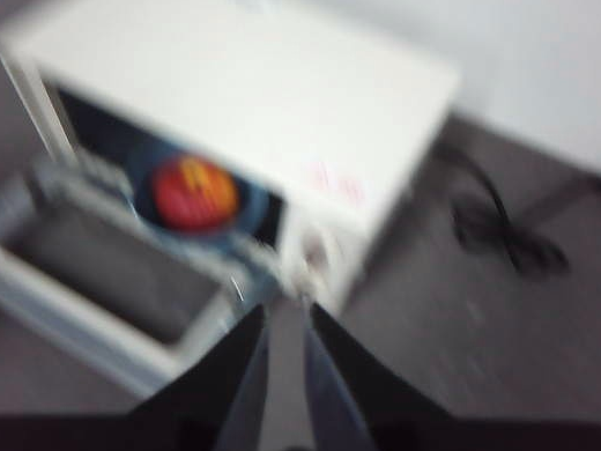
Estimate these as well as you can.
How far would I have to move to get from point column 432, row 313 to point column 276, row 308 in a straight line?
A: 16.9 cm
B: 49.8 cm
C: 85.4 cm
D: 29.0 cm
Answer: A: 16.9 cm
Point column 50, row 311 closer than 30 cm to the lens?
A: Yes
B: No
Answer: B: No
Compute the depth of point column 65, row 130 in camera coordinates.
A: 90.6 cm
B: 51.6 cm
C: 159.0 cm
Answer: B: 51.6 cm
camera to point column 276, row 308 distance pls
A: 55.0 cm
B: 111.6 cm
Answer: A: 55.0 cm
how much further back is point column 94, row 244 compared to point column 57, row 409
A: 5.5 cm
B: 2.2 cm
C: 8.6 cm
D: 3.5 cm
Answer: C: 8.6 cm
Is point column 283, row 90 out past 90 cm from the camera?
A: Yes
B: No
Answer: B: No
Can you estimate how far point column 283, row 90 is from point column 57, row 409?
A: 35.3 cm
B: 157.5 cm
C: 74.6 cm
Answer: A: 35.3 cm
